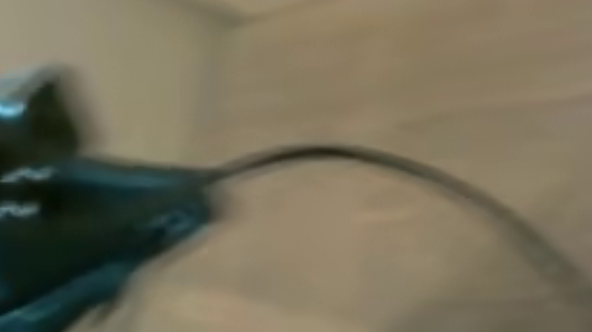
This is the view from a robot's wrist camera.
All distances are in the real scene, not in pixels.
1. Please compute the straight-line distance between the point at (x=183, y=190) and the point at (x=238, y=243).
668 mm
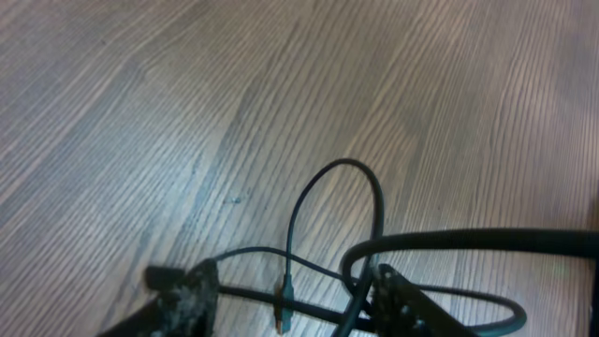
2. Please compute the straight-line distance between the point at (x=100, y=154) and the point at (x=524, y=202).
473 mm
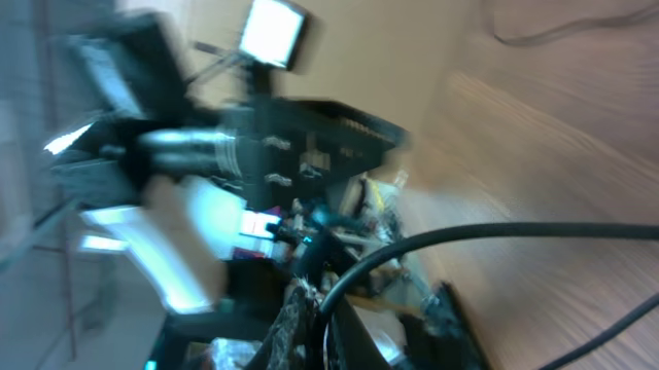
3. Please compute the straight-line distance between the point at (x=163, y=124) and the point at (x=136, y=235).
114 mm
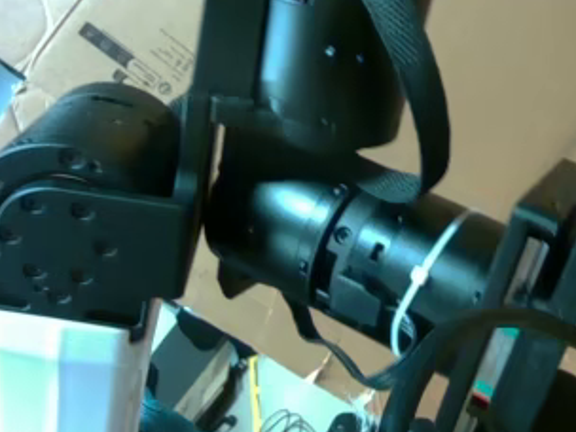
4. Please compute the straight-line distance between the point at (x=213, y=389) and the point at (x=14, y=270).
3802 mm
